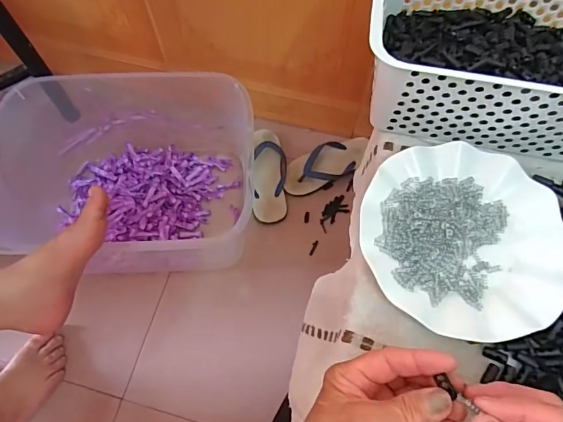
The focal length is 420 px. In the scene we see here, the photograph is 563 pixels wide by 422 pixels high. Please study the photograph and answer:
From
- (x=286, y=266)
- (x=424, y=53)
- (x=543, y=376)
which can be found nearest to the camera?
(x=543, y=376)

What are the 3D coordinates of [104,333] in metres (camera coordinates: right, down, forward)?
(-0.356, 0.246, 0.837)

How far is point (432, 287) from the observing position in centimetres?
37.1

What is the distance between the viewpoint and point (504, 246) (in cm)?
39.0

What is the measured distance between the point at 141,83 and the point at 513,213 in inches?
36.14

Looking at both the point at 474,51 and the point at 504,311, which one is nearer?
the point at 504,311

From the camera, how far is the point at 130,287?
87.0 cm

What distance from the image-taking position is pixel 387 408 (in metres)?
0.283

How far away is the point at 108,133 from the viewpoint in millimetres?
990

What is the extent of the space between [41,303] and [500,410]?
552 mm

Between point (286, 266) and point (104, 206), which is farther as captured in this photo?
point (286, 266)

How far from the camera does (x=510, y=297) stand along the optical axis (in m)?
0.368

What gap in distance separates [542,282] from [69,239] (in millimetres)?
553

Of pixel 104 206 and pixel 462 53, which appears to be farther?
pixel 104 206

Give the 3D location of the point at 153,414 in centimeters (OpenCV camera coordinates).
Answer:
(-24.2, 38.4, 78.9)

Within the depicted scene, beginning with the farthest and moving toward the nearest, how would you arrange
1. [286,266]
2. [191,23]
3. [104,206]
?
[286,266] > [191,23] > [104,206]

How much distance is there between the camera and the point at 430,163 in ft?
1.365

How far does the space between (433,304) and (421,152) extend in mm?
150

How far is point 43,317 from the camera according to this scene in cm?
56.8

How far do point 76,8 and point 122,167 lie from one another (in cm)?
34.1

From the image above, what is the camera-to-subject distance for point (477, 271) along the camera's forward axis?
0.384 meters

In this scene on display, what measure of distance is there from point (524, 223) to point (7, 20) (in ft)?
2.937

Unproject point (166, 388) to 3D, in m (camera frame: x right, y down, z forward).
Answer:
(-0.225, 0.344, 0.812)
